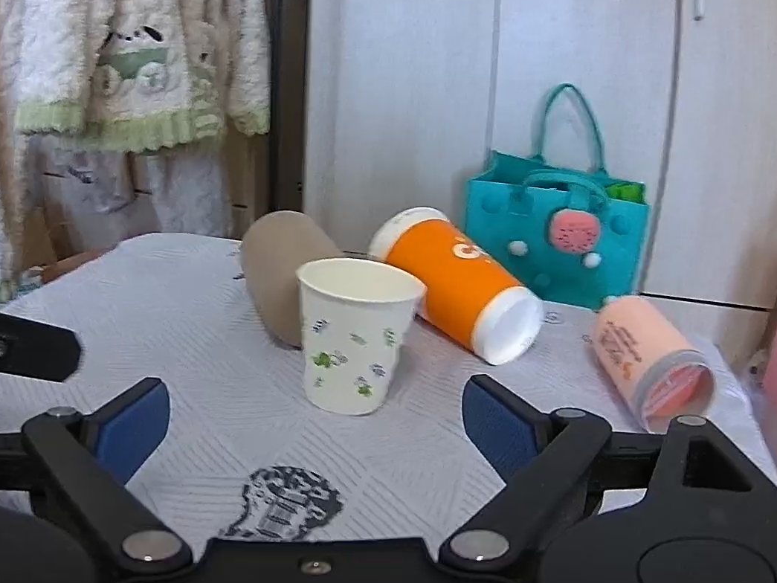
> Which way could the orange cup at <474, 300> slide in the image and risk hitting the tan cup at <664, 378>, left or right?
right
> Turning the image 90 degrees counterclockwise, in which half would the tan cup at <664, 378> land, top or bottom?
top
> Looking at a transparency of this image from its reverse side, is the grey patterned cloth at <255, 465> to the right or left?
right
